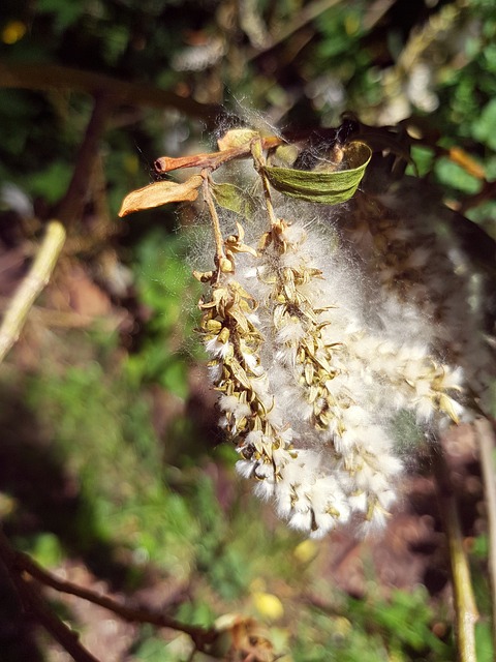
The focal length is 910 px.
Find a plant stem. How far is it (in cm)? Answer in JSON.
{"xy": [214, 221], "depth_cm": 15.7}
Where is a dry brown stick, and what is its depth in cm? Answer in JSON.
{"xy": [112, 604], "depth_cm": 20.5}
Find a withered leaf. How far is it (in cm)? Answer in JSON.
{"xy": [160, 194], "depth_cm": 15.4}
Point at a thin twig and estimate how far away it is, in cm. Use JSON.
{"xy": [458, 563], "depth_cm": 22.6}
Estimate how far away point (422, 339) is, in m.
0.197
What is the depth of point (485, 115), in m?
0.265
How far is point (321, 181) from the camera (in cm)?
16.0
